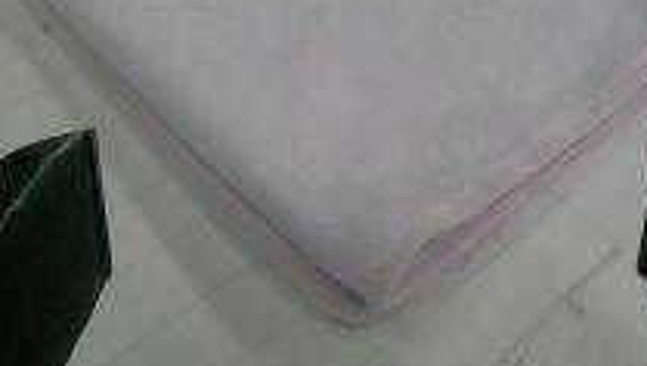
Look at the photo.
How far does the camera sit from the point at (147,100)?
around 20.7 cm

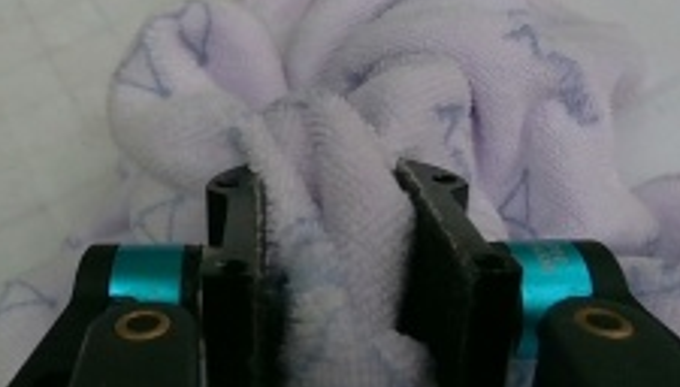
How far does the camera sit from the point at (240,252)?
around 8.1 cm

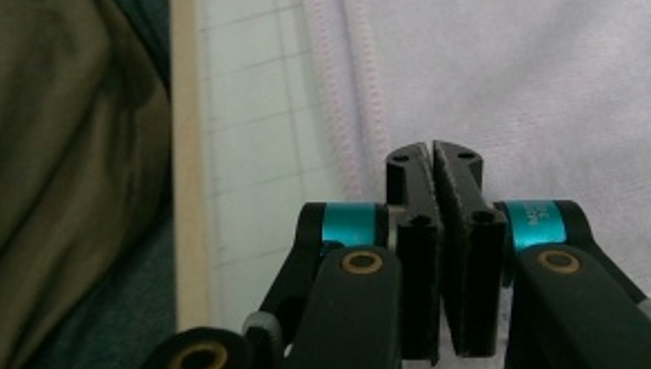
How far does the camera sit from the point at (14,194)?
around 21.4 cm

